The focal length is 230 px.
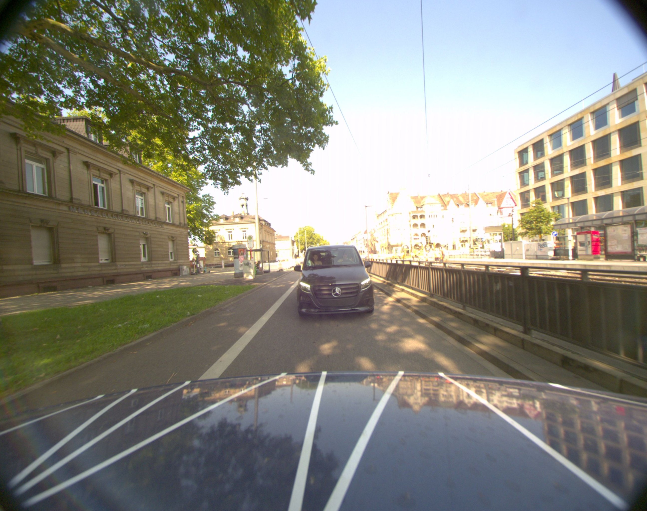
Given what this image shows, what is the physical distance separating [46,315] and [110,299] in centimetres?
369

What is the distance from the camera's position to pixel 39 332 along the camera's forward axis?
526 centimetres

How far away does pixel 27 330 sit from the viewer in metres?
5.51

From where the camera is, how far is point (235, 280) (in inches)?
704

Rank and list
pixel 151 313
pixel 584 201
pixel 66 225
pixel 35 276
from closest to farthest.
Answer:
1. pixel 151 313
2. pixel 35 276
3. pixel 66 225
4. pixel 584 201

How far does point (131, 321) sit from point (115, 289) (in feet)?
35.3

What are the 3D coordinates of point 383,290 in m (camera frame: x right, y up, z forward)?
(2.38, -1.31, 9.28)

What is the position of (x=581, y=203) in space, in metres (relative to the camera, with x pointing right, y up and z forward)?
(35.82, 7.50, 31.63)

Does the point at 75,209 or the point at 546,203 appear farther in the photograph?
the point at 546,203

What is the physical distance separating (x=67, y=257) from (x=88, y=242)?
5.22 feet

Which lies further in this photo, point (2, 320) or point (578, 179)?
point (578, 179)

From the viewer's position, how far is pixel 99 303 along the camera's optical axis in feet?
31.4

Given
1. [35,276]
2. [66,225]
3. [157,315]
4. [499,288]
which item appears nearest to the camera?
[499,288]

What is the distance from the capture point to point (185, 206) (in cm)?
2559

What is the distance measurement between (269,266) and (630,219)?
26.4 meters

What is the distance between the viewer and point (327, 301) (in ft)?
16.5

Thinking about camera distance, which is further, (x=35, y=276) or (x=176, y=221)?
(x=176, y=221)

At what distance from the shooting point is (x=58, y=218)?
43.3 feet

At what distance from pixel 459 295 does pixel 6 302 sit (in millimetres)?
18258

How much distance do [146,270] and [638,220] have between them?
32.2 m

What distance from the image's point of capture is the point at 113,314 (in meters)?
7.07

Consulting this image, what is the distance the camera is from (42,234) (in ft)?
41.5

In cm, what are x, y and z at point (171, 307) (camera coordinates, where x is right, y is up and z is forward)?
(-540, -172, 799)
